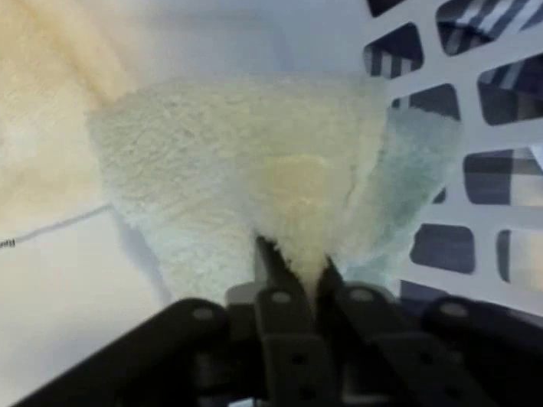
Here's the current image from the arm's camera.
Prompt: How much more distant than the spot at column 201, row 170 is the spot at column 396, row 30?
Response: 3.7 inches

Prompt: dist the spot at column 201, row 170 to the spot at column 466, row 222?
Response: 5.2 inches

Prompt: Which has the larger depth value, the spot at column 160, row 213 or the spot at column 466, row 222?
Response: the spot at column 466, row 222

